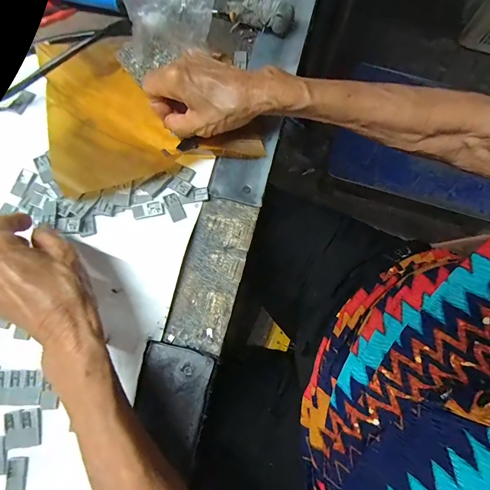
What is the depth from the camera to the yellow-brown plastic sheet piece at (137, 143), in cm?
33.3
